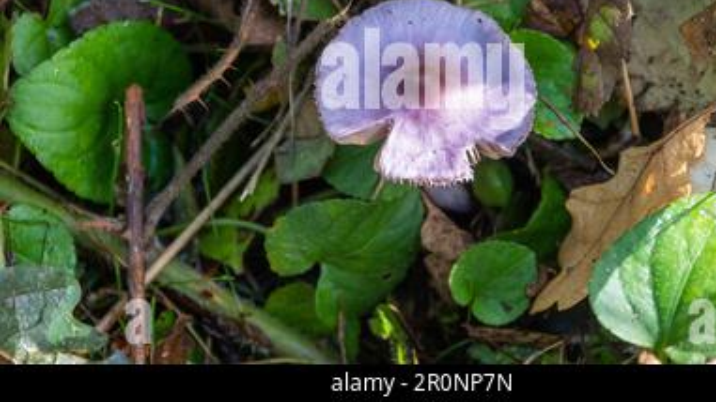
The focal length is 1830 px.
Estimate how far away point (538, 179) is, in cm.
26.9
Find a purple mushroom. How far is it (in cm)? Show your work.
Location: (425, 89)
Edges: (318, 66), (532, 111)
Size in pixels = √((532 − 318)² + (111 − 66)²) = 219 px
Actual size ≈ 2.9 cm
Distance = focal length × actual size / size in pixels = 1830 × 2.9 / 219 = 24.2 cm
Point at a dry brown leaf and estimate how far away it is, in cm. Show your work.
Location: (622, 205)
Edges: (532, 310), (711, 109)
Size in pixels = √((711 − 532)² + (310 − 109)²) = 269 px
Actual size ≈ 3.8 cm
Distance = focal length × actual size / size in pixels = 1830 × 3.8 / 269 = 25.9 cm
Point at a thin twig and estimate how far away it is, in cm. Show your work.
Location: (136, 203)
Edges: (134, 85), (138, 363)
Size in pixels = √((138 − 134)² + (363 − 85)²) = 278 px
Actual size ≈ 4.0 cm
Distance = focal length × actual size / size in pixels = 1830 × 4.0 / 278 = 26.3 cm
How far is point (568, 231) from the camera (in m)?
0.265
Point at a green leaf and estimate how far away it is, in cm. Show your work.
Location: (94, 100)
Edges: (38, 158), (164, 30)
Size in pixels = √((164 − 38)² + (158 − 30)²) = 180 px
Actual size ≈ 2.6 cm
Distance = focal length × actual size / size in pixels = 1830 × 2.6 / 180 = 26.4 cm
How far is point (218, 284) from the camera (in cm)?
27.2
